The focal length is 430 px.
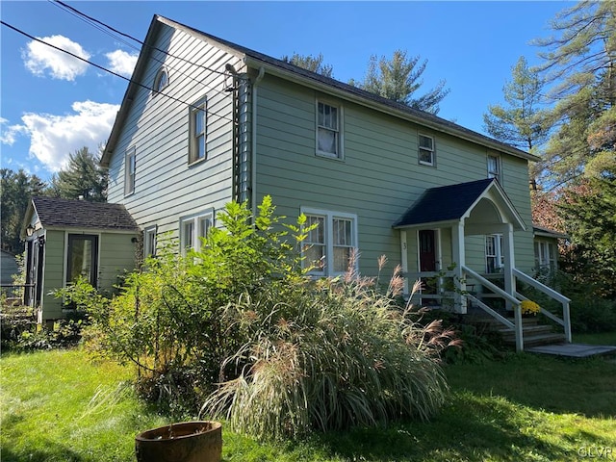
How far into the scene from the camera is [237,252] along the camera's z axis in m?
5.37

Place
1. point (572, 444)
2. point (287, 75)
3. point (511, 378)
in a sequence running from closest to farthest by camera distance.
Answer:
point (572, 444) < point (511, 378) < point (287, 75)

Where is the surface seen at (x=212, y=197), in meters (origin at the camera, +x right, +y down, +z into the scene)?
(-2.08, -0.72, 9.41)

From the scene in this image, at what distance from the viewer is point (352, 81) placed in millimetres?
31547

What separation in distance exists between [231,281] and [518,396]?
13.2 ft

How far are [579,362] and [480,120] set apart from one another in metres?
27.0

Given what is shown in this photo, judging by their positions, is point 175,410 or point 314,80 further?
point 314,80

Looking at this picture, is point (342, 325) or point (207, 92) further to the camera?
point (207, 92)

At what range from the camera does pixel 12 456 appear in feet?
12.7

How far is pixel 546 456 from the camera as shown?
383 centimetres

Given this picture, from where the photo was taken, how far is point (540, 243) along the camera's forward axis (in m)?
17.4

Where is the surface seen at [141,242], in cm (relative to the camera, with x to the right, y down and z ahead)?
(-474, 32, 1235)

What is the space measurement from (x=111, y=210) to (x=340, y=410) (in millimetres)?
11211

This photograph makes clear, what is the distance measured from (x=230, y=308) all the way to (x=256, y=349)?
78 cm

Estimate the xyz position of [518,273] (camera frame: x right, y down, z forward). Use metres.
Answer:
(5.49, 1.12, 11.31)

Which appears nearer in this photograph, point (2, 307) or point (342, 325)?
point (342, 325)

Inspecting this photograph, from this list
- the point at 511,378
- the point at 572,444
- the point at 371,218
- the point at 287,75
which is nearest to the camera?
the point at 572,444

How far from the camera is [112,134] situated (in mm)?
14844

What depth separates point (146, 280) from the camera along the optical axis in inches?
222

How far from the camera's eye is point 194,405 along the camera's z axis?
4934mm

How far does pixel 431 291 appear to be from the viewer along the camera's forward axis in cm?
1067

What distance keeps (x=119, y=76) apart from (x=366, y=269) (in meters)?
6.71

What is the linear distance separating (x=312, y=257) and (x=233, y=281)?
14.2ft
